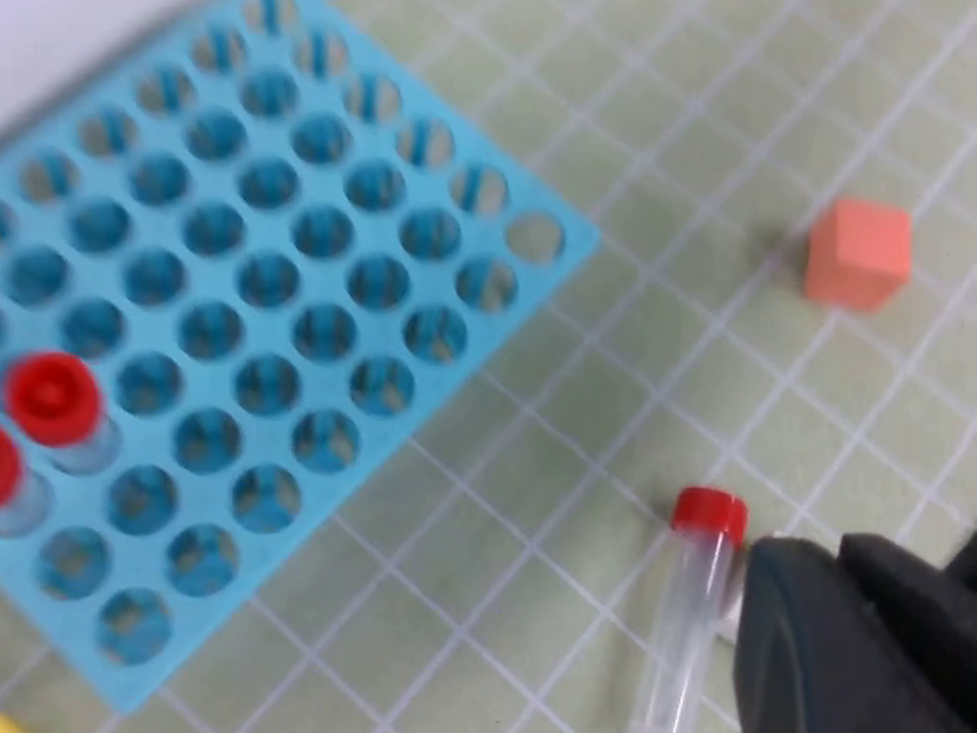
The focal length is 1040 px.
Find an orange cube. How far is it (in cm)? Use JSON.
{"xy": [860, 254], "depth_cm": 49.9}
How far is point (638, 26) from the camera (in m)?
0.599
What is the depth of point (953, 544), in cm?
48.5
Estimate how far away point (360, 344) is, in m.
0.438
